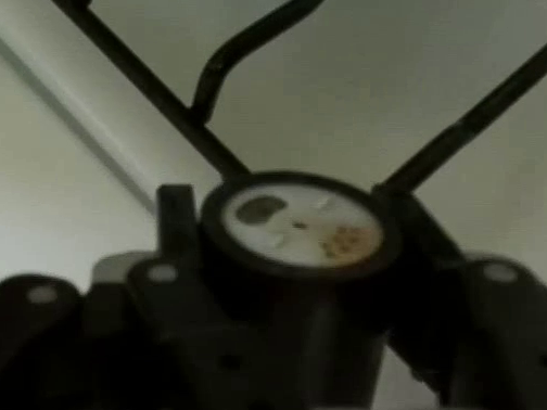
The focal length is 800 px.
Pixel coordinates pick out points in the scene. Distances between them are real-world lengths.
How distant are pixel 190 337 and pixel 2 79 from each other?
0.19m

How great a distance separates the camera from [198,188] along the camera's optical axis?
24.4 centimetres

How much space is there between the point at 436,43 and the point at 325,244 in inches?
6.85

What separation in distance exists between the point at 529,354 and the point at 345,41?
20.0 centimetres

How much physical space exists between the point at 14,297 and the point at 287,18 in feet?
0.46

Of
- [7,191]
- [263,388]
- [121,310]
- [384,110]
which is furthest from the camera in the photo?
[384,110]

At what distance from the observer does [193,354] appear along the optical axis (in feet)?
0.33

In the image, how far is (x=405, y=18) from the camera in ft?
0.99

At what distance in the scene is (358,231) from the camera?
15.2cm

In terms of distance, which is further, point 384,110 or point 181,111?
point 384,110

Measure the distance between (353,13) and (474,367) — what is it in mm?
209

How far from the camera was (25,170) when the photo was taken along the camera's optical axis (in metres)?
0.25

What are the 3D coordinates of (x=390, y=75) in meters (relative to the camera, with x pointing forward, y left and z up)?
(0.289, -0.040, 0.046)

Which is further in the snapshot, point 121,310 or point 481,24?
point 481,24

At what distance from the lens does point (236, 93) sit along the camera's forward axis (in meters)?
0.27

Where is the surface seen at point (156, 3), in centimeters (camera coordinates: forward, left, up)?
(28.0, 4.2, 7.2)

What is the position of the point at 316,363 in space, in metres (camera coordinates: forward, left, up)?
(0.141, -0.007, -0.027)

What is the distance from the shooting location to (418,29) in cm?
30.1

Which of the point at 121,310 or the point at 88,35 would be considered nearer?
the point at 121,310

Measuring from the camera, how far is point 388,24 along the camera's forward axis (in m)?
0.30

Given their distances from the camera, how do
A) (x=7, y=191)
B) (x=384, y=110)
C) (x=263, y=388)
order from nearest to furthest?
1. (x=263, y=388)
2. (x=7, y=191)
3. (x=384, y=110)

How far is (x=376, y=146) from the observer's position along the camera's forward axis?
276mm
